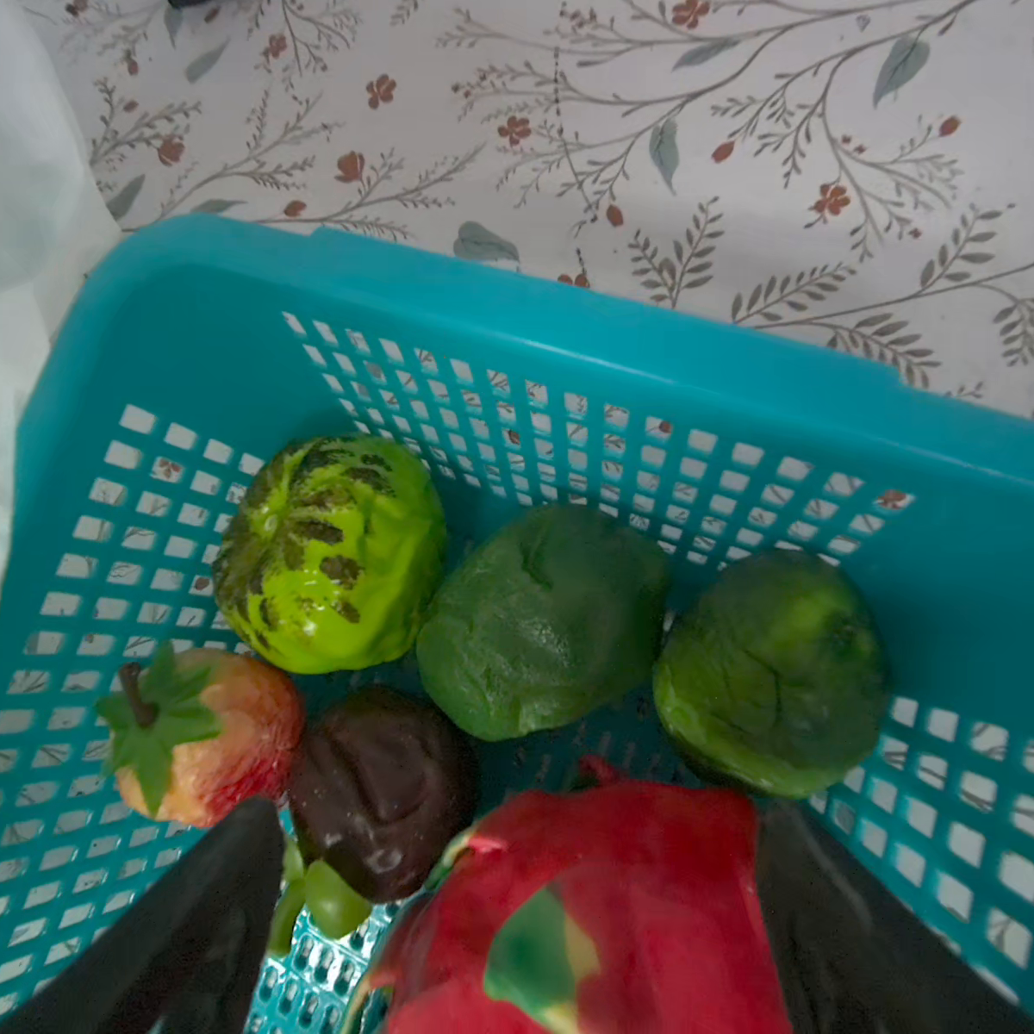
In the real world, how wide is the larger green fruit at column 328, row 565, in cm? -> I'd estimate 6.5 centimeters.
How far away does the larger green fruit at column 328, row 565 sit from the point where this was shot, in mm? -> About 165 millimeters from the camera.
